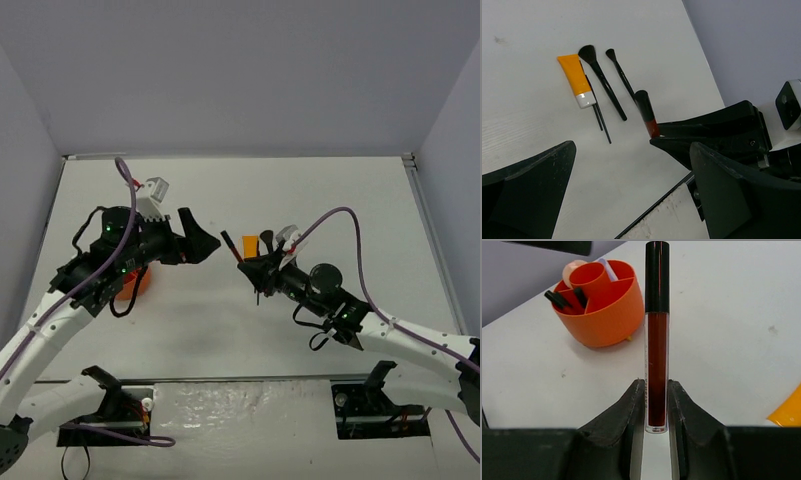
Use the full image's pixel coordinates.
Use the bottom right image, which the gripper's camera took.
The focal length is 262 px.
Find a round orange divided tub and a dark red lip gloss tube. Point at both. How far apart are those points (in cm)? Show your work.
Round orange divided tub: pixel (602, 304), depth: about 42.5 cm
Dark red lip gloss tube: pixel (657, 334), depth: about 14.1 cm
Offset in the image plane: about 10.9 cm
Depth offset = 42.5 - 14.1 = 28.4 cm
Distance = sqrt(offset in the image plane^2 + depth offset^2) = sqrt(10.9^2 + 28.4^2) = 30.4 cm
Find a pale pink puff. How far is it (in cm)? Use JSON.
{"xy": [567, 273], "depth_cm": 45.7}
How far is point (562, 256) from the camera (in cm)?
67.0
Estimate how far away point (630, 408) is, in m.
0.098
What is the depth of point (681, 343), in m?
0.438
